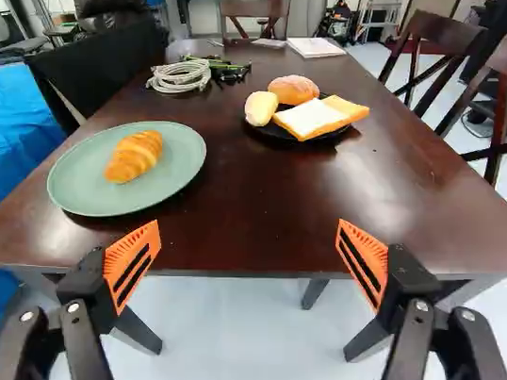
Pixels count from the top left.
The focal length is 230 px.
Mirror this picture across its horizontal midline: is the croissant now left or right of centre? left
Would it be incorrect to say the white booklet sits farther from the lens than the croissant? no
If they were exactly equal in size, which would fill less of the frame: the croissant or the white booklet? the white booklet
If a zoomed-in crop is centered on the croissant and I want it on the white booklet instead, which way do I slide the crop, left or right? right
